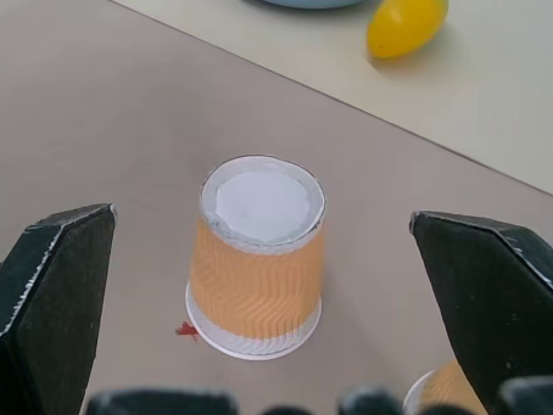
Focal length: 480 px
### What's nearer the camera in this picture, the spot at pixel <481, 309> or the spot at pixel <540, 139>? Use a full sentence.
Of the spot at pixel <481, 309> and the spot at pixel <540, 139>, nearest the camera position is the spot at pixel <481, 309>.

### Q: distance between the spot at pixel <234, 198> and the spot at pixel <501, 251>? In centimeters, please. Use a full sentence.
From the spot at pixel <234, 198> to the spot at pixel <501, 251> it is 14.0 cm.

### What's the depth to the spot at pixel <234, 198>? In centimeters, please. Use a full sentence.
The spot at pixel <234, 198> lies at roughly 20.6 cm from the camera.

### From this vantage point, how far off is the spot at pixel <435, 29>? In centimeters, please. Use a full sentence.
The camera sees the spot at pixel <435, 29> at a depth of 41.6 cm.

